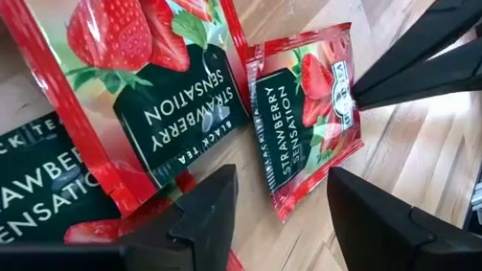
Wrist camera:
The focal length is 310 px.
- Sideways adjustment for the small strawberry sachet at pixel column 304, row 110 in inches? Positive means right.
= 0.3
- Measured only along the gripper's pointing direction, how far away from the fingertips is the small strawberry sachet at pixel column 304, row 110 in inches?
= 0.9
- How far above or below the gripper's pointing line does the small strawberry sachet at pixel column 304, row 110 sit in the in-hand camera in inches? Use signs: + is up.
= 0.8
